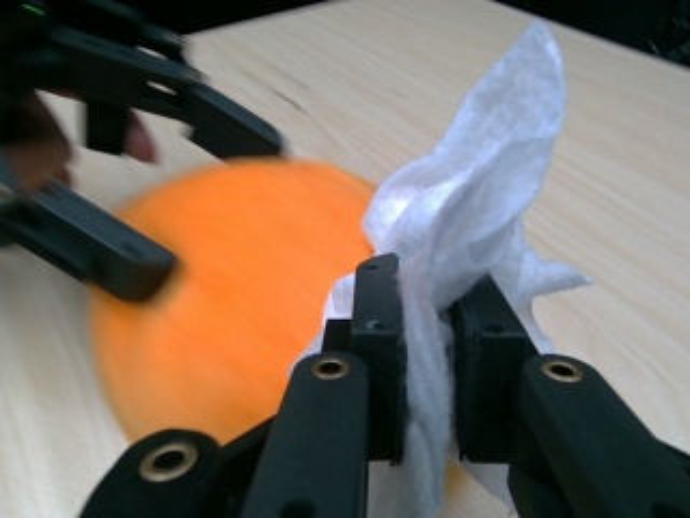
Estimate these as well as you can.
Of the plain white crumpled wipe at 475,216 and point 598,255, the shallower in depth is the plain white crumpled wipe at 475,216.
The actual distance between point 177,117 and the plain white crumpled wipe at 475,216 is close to 14.5 centimetres.
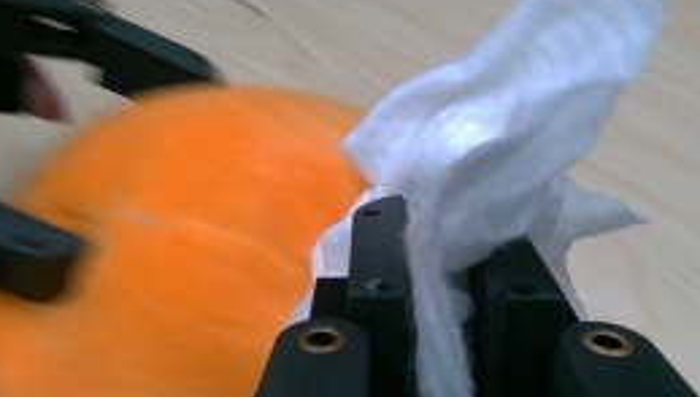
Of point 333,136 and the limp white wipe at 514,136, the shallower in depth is the limp white wipe at 514,136.
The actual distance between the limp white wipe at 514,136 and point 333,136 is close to 5.1 centimetres.
